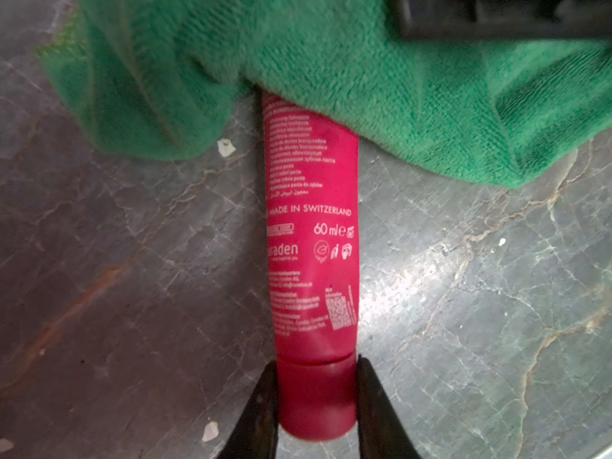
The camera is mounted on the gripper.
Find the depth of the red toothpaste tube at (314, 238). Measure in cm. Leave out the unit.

8.2

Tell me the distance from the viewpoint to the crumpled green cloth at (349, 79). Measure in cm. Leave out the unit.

8.4

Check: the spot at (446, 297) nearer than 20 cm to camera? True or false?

true

